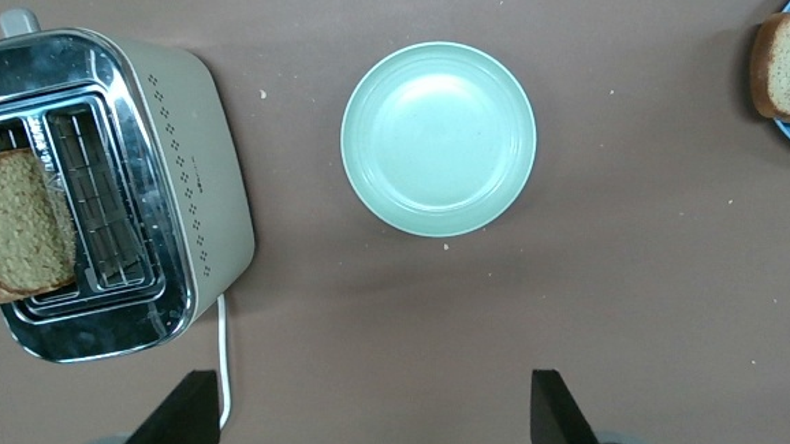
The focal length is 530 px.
If the end effector should aim straight at the toaster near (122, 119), what in-plane move is needed?
[1] left: 196 mm, then down: 87 mm
[2] right: 196 mm, then up: 87 mm
[3] right: 196 mm, then down: 87 mm
[4] left: 196 mm, then up: 87 mm
Answer: 4
How far in front of the tool tip does the mint-green plate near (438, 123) sit along the gripper's axis, ignoring sideways offset?
[1] 240 mm
[2] 396 mm
[3] 145 mm
[4] 653 mm
Answer: 2
what is distance of the toaster to the camera
[1] 377 mm
[2] 617 mm
Answer: 1
With depth held fixed, what translation aligns the gripper with the mint-green plate?
[1] right: 38 mm, then up: 87 mm
[2] left: 38 mm, then up: 87 mm
[3] right: 38 mm, then down: 87 mm
[4] left: 38 mm, then down: 87 mm
Answer: 1
